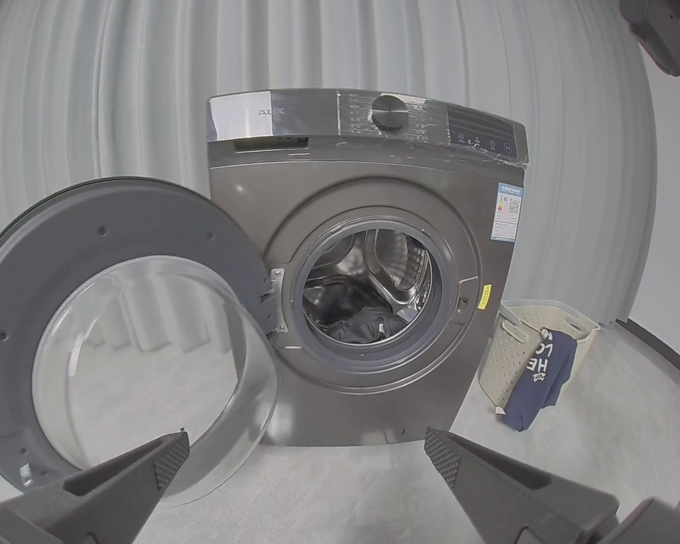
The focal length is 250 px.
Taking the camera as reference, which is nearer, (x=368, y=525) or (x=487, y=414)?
(x=368, y=525)

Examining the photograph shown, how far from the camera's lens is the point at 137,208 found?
0.196 m

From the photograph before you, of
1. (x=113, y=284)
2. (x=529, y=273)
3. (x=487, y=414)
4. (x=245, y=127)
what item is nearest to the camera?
(x=113, y=284)

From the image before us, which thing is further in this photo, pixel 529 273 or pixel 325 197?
pixel 529 273

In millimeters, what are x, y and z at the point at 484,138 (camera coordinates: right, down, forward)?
(262, -242, 403)

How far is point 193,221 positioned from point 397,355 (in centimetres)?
47.1

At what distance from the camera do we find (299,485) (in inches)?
19.20

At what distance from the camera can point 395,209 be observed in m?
0.441

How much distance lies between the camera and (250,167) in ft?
1.250

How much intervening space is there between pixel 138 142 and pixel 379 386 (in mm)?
1171

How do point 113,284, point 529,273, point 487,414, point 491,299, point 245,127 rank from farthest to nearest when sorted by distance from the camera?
point 529,273 → point 487,414 → point 491,299 → point 245,127 → point 113,284

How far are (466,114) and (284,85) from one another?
2.240 ft

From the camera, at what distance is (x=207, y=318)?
29.6 cm

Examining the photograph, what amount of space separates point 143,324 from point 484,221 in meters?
0.564

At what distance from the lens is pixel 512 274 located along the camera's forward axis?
114.6 centimetres

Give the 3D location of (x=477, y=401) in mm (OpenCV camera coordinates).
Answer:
(531, 461, 810)

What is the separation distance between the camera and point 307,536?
0.363 metres

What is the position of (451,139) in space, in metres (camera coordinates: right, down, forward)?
(0.192, -0.226, 0.396)

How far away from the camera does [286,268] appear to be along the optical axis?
0.449m

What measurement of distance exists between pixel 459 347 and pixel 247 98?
0.639m

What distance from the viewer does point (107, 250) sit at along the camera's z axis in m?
0.173

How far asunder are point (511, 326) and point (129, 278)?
976 mm
